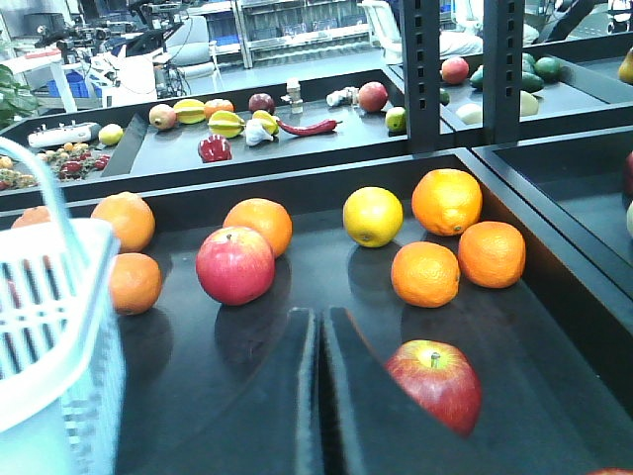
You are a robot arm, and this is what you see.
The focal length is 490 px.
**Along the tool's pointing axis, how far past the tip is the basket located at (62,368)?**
4.0 in

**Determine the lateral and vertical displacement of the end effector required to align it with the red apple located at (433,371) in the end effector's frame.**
Right: 3.4 in and down: 6.3 in

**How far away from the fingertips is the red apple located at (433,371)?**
10.6 in

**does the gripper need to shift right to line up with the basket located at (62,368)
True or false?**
False

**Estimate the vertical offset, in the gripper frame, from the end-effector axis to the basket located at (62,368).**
Down: 3.2 in

